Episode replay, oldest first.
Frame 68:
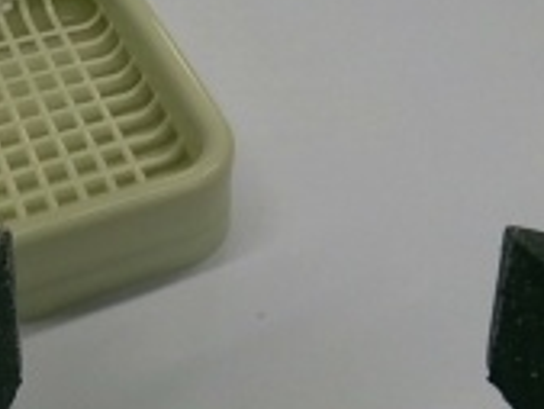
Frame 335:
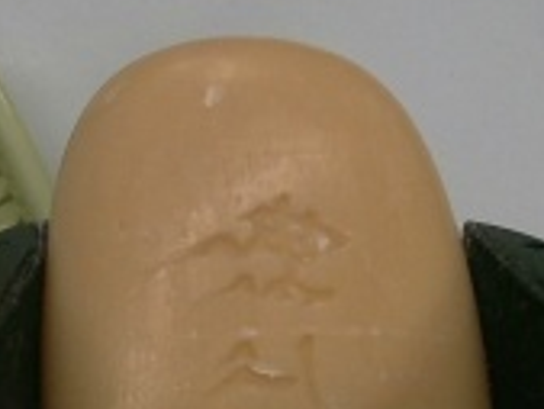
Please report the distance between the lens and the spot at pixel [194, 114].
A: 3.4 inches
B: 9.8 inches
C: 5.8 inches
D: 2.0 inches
A: 3.4 inches
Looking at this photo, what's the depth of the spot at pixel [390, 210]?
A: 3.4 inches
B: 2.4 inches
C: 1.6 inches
A: 3.4 inches
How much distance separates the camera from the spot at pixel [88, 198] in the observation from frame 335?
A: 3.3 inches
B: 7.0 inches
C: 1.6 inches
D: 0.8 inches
A: 3.3 inches
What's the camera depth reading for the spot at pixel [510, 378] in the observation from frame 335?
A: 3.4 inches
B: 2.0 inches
A: 3.4 inches
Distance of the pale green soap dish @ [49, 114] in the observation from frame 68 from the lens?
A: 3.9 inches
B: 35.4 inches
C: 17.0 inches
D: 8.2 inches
D: 8.2 inches
